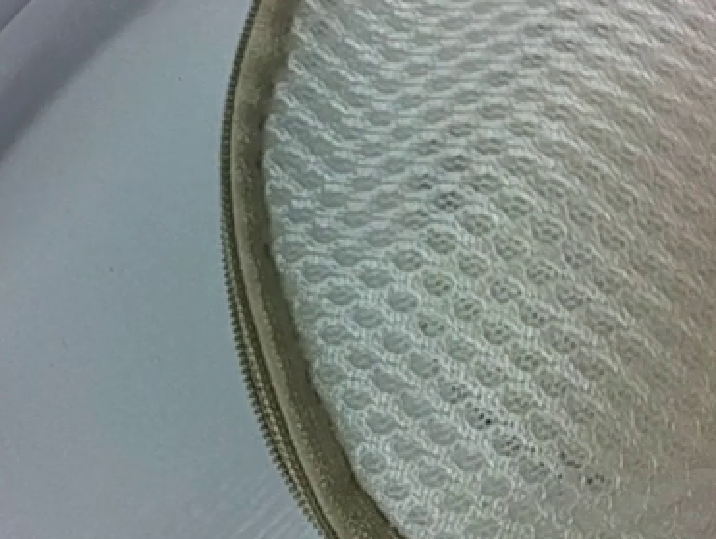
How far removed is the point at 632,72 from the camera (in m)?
0.09

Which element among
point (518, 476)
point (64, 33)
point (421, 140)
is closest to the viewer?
point (518, 476)

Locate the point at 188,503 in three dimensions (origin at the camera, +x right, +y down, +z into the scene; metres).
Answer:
(-0.069, 0.096, 0.254)

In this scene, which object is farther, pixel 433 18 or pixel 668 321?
pixel 433 18

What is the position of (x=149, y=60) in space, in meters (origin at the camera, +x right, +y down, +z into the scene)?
(-0.121, -0.122, 0.362)

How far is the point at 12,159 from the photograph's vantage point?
14.83 inches

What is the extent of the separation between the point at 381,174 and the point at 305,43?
2.7cm

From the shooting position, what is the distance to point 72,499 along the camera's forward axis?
0.898 ft

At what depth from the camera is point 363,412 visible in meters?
0.09

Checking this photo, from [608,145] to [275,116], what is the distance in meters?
0.05

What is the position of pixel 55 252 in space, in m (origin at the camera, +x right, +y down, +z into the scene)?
(-0.163, -0.010, 0.332)

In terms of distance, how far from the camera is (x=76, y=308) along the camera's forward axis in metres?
0.31

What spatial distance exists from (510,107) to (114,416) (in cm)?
24.6

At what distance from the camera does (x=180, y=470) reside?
10.27 inches

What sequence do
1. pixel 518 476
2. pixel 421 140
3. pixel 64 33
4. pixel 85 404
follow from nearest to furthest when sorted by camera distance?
pixel 518 476 < pixel 421 140 < pixel 85 404 < pixel 64 33

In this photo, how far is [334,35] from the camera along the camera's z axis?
0.10 meters

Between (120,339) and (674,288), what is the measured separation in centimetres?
26.6

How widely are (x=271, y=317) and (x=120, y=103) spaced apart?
0.31m

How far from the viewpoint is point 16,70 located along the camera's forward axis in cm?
41.5

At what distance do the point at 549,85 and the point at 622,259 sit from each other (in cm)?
2.9

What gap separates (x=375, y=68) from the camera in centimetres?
10.3

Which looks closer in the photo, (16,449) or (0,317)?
(16,449)

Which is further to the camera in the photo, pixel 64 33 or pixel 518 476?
pixel 64 33
